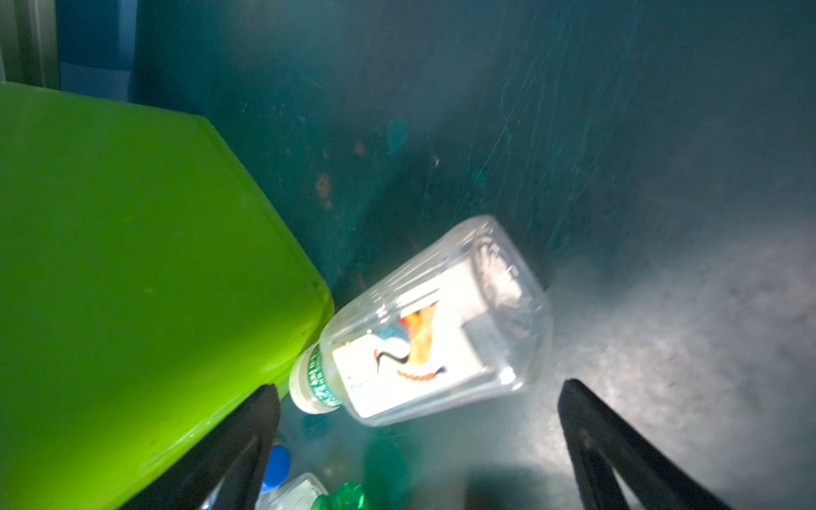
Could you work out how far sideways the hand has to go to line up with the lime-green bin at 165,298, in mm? 120 millimetres left, approximately.
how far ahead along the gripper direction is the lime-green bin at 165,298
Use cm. About 5.5 centimetres.
